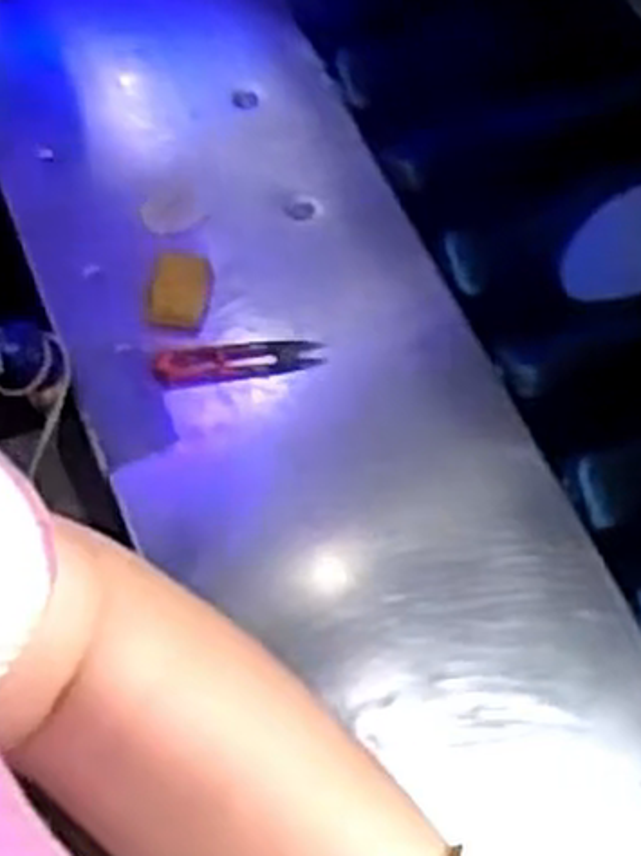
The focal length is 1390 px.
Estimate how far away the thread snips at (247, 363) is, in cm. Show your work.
Edge pixels: (151, 371), (321, 357)
Actual size ≈ 10.3 cm
Apparent size = √((321 - 151)² + (371 - 357)²) = 171 px
Depth = focal length · actual size / apparent size = 1390 · 10.3 / 171 = 83.7 cm
